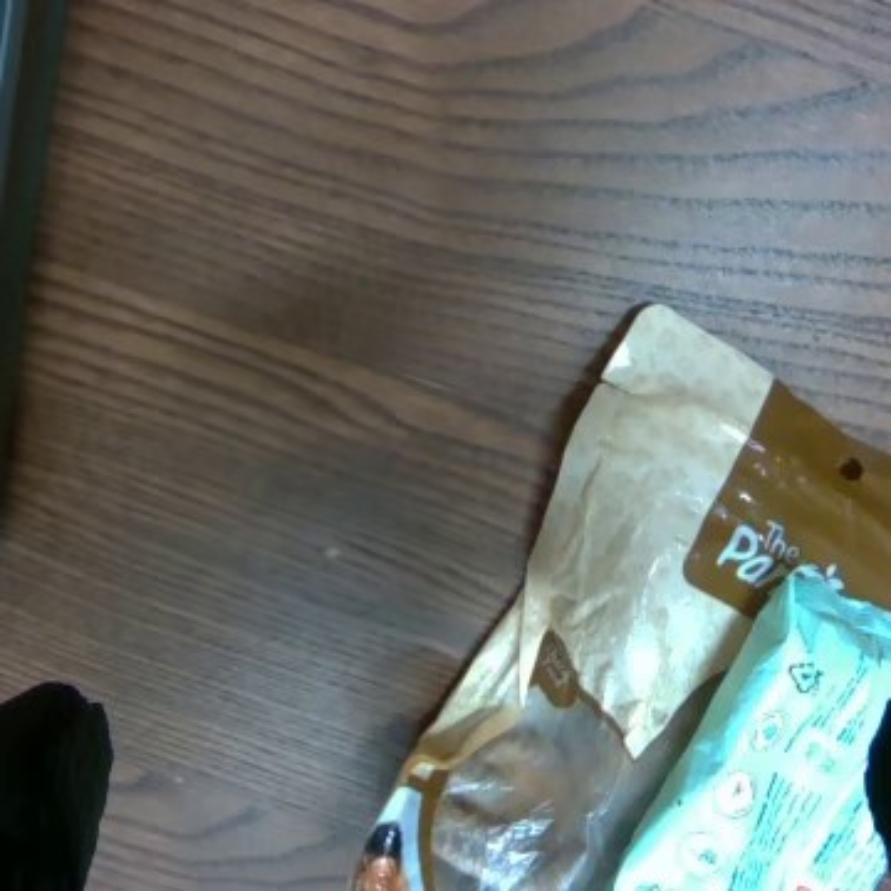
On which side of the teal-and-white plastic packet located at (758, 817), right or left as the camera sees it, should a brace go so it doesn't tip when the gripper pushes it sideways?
right
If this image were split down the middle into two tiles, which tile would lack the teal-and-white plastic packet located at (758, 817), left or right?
left
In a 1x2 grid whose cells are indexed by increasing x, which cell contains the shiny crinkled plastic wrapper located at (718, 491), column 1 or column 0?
column 1
